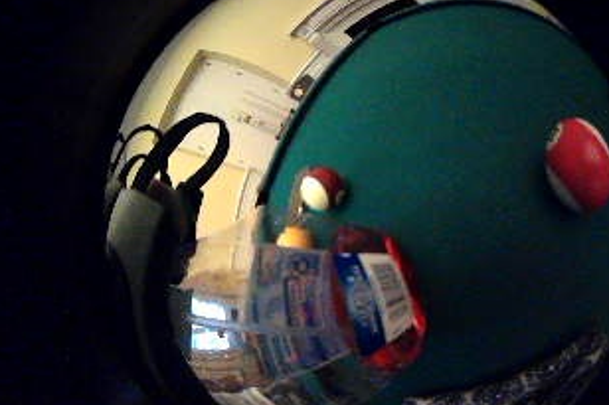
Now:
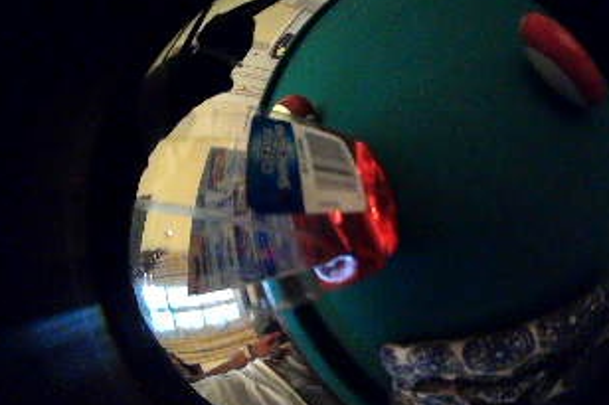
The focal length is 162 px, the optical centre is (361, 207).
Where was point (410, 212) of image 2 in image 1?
[435, 299]
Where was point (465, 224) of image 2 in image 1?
[479, 309]
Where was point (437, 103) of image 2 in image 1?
[467, 207]
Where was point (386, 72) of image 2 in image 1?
[418, 161]
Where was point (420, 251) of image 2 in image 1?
[440, 329]
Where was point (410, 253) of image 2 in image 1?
[432, 330]
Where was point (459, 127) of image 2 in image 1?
[483, 232]
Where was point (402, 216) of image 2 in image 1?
[427, 301]
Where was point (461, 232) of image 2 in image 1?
[476, 315]
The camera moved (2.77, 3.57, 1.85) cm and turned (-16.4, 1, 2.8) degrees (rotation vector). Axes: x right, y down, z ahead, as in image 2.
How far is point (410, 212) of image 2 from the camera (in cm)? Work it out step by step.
Match in image 1: (435, 299)
Lens distortion: too large to triangulate
Estimated depth ≈ 11.2 cm
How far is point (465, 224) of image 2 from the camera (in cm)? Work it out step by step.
Match in image 1: (479, 309)
Lens distortion: too large to triangulate
Estimated depth ≈ 8.3 cm
